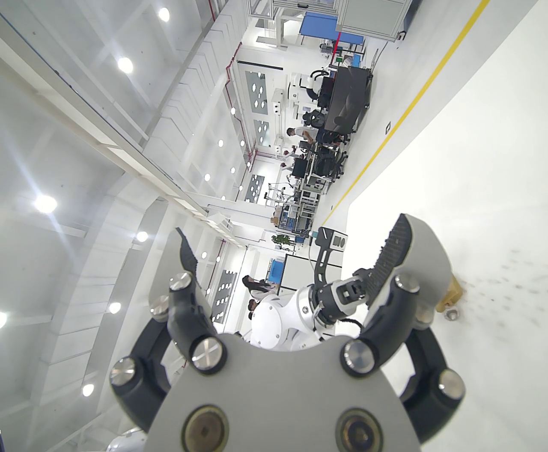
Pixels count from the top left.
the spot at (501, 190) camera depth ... 250mm
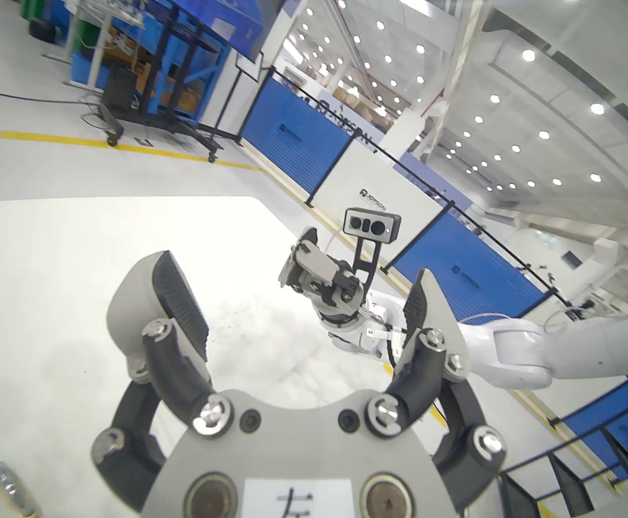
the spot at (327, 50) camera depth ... 5313mm
